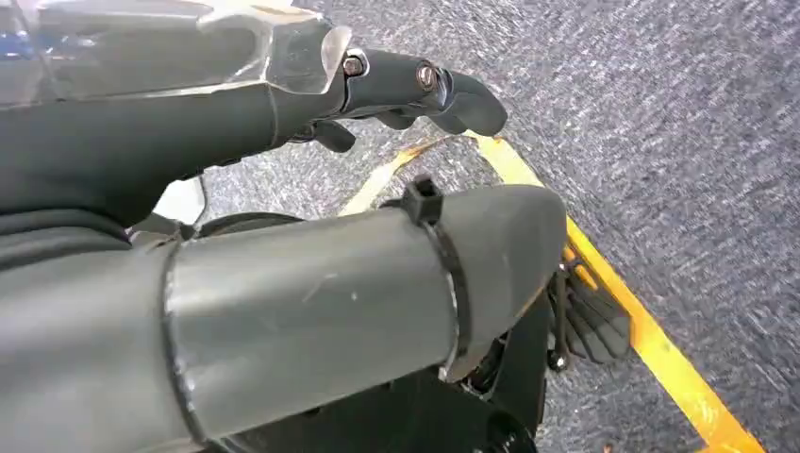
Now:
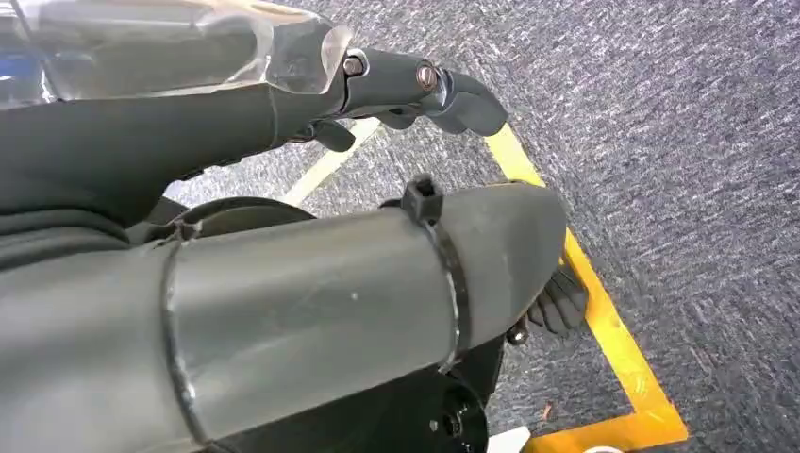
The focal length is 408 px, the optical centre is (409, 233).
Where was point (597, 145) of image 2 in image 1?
[612, 164]
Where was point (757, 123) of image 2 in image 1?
[774, 119]
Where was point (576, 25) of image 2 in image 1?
[572, 54]
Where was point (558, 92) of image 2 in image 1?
[565, 119]
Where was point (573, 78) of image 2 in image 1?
[577, 104]
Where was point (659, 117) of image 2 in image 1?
[671, 128]
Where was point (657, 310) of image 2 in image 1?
[708, 326]
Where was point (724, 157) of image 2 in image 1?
[746, 157]
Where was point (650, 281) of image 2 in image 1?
[694, 296]
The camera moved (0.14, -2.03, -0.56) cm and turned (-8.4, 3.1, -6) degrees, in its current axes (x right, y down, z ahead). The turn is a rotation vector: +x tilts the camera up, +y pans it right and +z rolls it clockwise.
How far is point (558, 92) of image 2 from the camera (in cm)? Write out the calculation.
In image 1: (565, 119)
Lens distortion: small
Without the rotation = (565, 119) rotated by (8.4, -3.1, 6) degrees = (562, 71)
Shift in y = 71 - 92 = -21 px
Pixels from centre = 71 - 233 = -162 px
Depth = (focal length * move down - pixels from centre * move ahead) / shift = (408 * (-2.03) - (-162) * (-0.56)) / (-21) = (-828.24 - 90.72) / (-21) = -918.96 / (-21) = 43.8 cm
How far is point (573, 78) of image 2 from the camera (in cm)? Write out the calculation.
In image 1: (577, 104)
Lens distortion: small
Without the rotation = (577, 104) rotated by (8.4, -3.1, 6) degrees = (576, 57)
Shift in y = 57 - 78 = -21 px
Pixels from centre = 57 - 233 = -176 px
Depth = (focal length * move down - pixels from centre * move ahead) / shift = (408 * (-2.03) - (-176) * (-0.56)) / (-21) = (-828.24 - 98.56) / (-21) = -926.8 / (-21) = 44.1 cm
